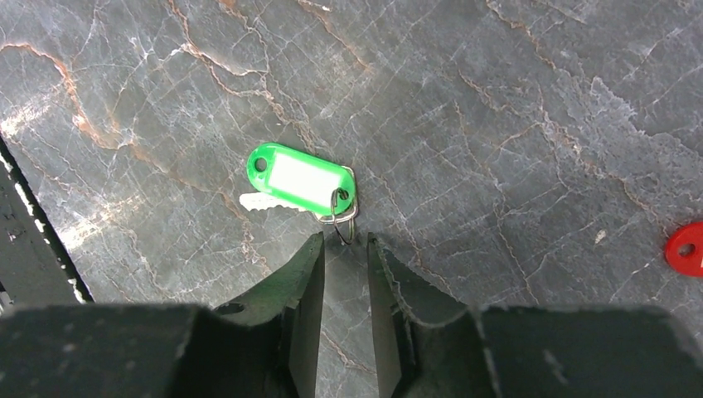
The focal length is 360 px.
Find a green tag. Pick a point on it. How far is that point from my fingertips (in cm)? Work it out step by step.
Where the fingertips would meet: at (345, 240), depth ≈ 15.0 cm
Green tag: at (301, 178), depth ≈ 15.0 cm
Ahead = object depth − fingertip depth = 15.0 − 15.0 = 0.0 cm
Right of the fingertips ≈ -1.9 cm
Down from the fingertips ≈ -2.6 cm
Distance = √(ahead² + right² + down²) = √(0.0² + (-1.9)² + (-2.6)²) = 3.2 cm
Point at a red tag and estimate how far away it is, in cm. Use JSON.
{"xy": [684, 245], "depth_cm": 13.4}
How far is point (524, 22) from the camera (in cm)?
13.4
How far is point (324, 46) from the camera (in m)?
0.147
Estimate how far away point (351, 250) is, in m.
0.156
